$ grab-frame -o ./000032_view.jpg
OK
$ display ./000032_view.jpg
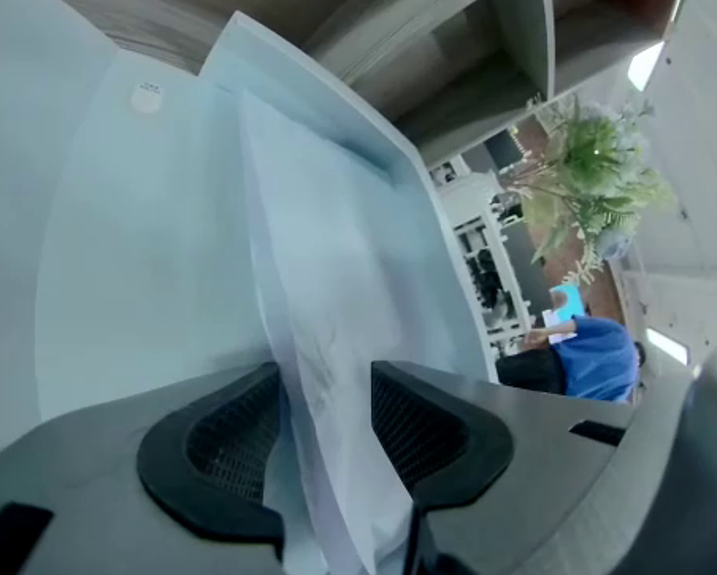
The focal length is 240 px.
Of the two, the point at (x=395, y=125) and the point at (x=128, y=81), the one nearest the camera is the point at (x=128, y=81).
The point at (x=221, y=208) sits 10cm from the camera.
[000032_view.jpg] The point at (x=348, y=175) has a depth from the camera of 15cm.
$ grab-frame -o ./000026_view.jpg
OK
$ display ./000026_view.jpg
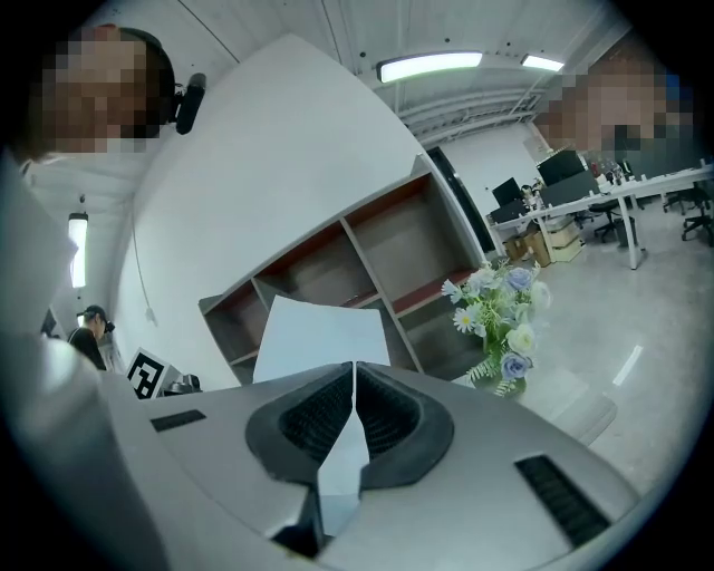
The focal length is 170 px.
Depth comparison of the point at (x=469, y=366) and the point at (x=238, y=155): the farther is the point at (x=238, y=155).
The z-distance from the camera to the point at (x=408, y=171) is 48cm.
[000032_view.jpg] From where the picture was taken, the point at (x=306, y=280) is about 12cm away.
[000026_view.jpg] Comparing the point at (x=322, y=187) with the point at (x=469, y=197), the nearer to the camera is the point at (x=322, y=187).
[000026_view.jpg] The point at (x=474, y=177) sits 272cm from the camera.
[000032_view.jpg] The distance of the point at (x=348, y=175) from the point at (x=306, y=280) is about 8cm.
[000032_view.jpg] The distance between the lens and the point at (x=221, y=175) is 11cm.
